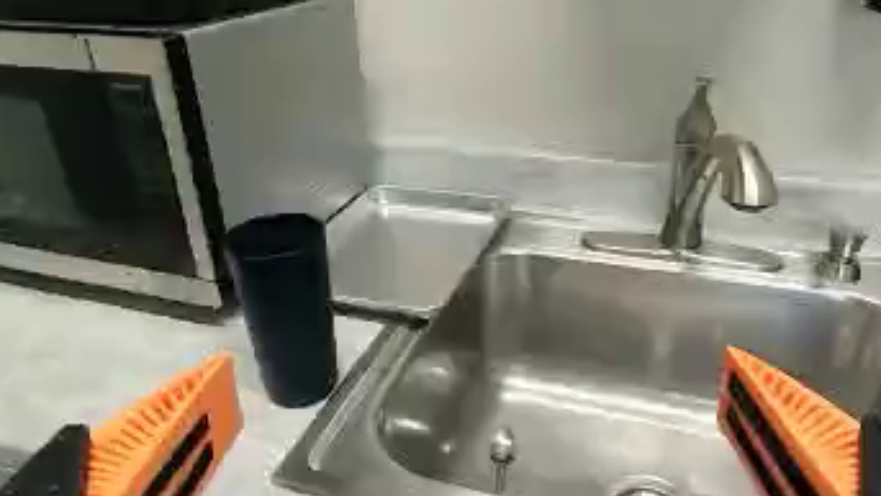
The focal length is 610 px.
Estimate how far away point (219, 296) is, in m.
0.665
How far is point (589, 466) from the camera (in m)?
0.774
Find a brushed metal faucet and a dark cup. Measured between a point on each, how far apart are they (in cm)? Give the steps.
Brushed metal faucet: pixel (733, 163), depth ≈ 59.7 cm
Dark cup: pixel (286, 343), depth ≈ 54.9 cm
Offset across the image ≈ 45.3 cm
Depth offset = 59.7 − 54.9 = 4.8 cm
Straight-line distance = √(offset across the image² + depth offset²) = √(45.3² + 4.8²) = 45.6 cm
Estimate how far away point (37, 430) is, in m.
0.560
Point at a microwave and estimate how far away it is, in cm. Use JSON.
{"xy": [70, 152], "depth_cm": 63.5}
